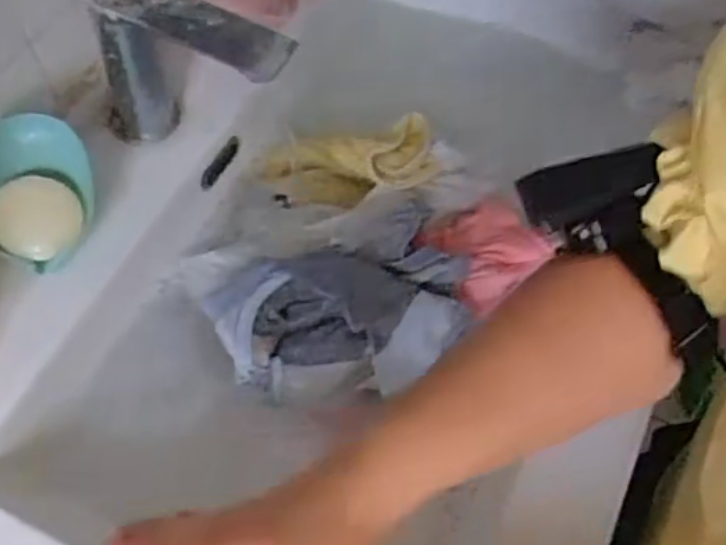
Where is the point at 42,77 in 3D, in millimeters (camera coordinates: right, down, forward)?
(-239, -146, 640)

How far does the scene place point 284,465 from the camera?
617mm

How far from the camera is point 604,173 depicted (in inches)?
15.53

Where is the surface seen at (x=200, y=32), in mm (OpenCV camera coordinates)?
(-107, -159, 558)

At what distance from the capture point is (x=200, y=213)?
718mm

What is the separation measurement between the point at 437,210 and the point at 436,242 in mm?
35

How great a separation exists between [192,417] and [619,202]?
371 mm

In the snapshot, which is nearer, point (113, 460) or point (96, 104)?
point (113, 460)

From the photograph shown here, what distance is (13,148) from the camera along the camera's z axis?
60.4 centimetres

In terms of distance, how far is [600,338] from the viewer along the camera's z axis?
1.271 ft

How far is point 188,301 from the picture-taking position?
684mm

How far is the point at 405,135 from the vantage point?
2.422 feet

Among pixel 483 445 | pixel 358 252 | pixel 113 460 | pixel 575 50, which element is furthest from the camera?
pixel 575 50

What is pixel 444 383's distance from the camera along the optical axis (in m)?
0.392

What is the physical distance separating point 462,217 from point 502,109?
0.426ft

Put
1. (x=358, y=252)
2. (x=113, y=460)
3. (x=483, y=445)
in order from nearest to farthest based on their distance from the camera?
(x=483, y=445) → (x=113, y=460) → (x=358, y=252)

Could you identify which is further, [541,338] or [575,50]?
[575,50]

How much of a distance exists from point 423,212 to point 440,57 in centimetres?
17.8

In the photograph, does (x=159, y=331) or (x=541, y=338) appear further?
(x=159, y=331)

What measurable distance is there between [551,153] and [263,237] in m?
0.263

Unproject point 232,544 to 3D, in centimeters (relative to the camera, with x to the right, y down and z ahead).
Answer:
(-5.3, 11.1, 35.7)

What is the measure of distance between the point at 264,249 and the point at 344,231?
7.0cm

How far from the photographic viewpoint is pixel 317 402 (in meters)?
0.635
